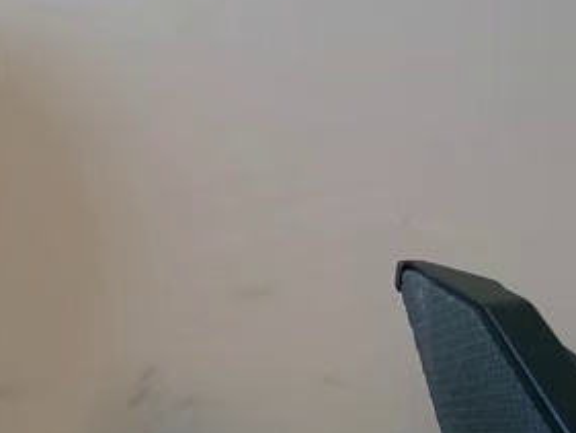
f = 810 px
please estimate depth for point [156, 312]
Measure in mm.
About 199 mm
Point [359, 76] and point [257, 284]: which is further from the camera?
Point [359, 76]
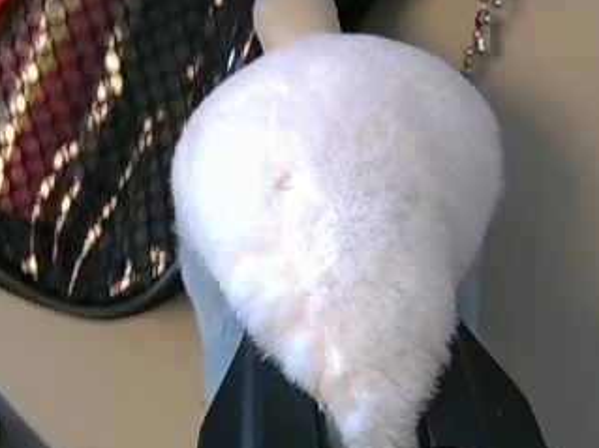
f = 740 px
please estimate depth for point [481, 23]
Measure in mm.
About 180 mm
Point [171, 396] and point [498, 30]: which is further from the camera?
Point [171, 396]
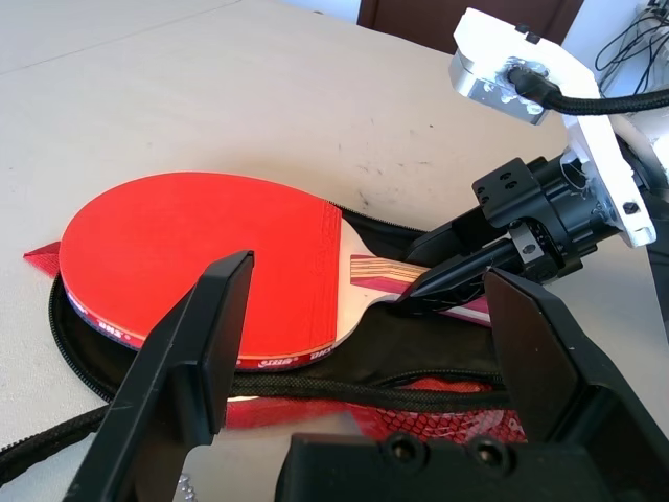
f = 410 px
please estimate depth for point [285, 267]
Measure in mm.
About 241 mm
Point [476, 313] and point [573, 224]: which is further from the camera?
Point [476, 313]
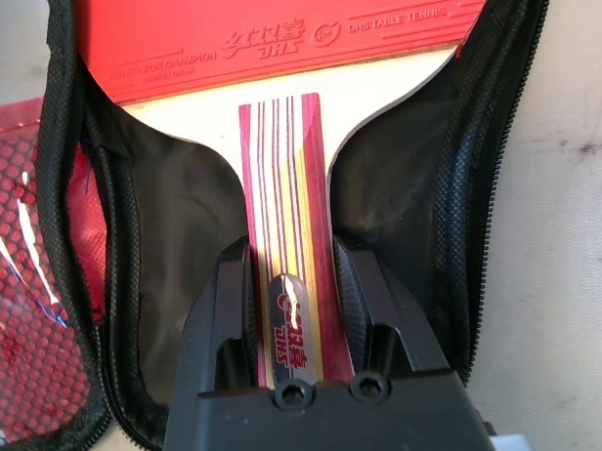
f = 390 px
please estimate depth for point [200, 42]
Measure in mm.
About 120 mm
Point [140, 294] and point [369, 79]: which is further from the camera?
Point [140, 294]
